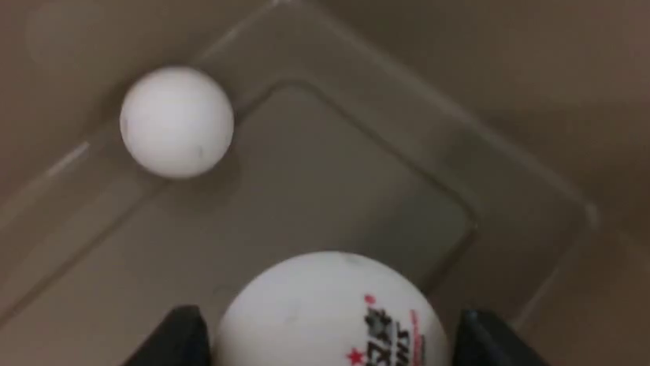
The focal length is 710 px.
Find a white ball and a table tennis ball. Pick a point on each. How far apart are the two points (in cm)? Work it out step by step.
White ball: pixel (175, 108), depth ≈ 26.1 cm
Table tennis ball: pixel (329, 351), depth ≈ 10.3 cm
Difference in the image plane ≈ 7.5 cm
Depth difference = 26.1 − 10.3 = 15.8 cm
Straight-line distance = √(difference in the image plane² + depth difference²) = √(7.5² + 15.8²) = 17.5 cm
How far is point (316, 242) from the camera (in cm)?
27.2
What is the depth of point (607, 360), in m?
0.183
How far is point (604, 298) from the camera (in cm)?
22.0
